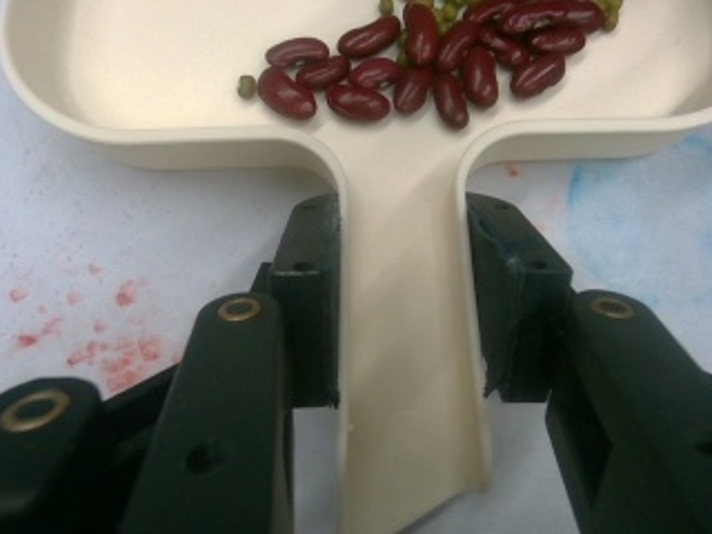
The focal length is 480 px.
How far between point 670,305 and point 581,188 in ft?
0.113

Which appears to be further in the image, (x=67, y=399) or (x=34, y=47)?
(x=34, y=47)

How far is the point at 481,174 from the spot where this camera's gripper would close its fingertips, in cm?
2.6

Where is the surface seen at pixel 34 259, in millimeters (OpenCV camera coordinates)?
(-78, -2, 121)

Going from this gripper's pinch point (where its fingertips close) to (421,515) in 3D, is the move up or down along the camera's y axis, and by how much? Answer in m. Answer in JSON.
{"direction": "down", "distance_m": 0.050}

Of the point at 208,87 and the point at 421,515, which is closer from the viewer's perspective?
the point at 421,515

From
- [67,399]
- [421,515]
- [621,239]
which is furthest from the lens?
[621,239]

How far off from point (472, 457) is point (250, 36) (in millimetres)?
110

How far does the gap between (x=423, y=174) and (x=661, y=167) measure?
0.062 m

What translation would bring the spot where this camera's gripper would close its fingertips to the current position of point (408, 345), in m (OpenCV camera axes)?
(0.001, 0.020, -0.012)

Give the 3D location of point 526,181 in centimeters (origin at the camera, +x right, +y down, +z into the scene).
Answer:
(4.1, -2.1, 11.5)

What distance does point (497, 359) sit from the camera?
0.077 metres

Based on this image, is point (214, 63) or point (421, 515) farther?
point (214, 63)

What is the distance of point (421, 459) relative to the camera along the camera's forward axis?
90 millimetres

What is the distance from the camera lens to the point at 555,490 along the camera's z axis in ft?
0.335

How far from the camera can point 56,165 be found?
0.125 metres

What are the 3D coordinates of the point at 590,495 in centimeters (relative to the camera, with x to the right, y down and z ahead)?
(3.0, 2.9, 6.0)

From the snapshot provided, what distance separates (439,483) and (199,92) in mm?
101

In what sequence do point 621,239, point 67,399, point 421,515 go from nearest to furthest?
1. point 67,399
2. point 421,515
3. point 621,239

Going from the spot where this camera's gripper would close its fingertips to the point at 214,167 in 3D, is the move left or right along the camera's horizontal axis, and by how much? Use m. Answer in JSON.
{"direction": "left", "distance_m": 0.043}

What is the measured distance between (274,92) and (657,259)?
97mm

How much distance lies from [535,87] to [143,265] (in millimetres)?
100

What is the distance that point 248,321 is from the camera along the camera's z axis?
0.065 meters

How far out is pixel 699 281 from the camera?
0.109 metres

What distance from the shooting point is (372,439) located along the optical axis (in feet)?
0.298

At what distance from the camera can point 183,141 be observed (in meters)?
0.093

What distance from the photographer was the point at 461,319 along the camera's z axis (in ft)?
0.311
